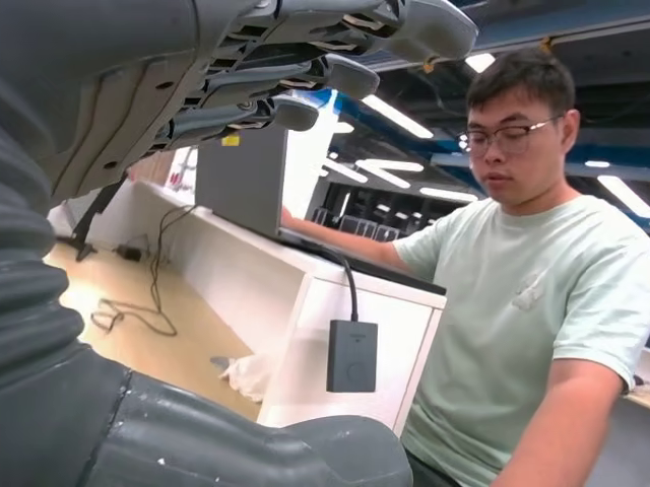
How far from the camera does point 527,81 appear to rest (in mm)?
637

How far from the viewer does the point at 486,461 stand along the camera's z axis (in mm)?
731

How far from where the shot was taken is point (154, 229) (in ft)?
4.61

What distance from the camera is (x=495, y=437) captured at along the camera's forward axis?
2.396 feet

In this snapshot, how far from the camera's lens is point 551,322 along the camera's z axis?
0.67 m
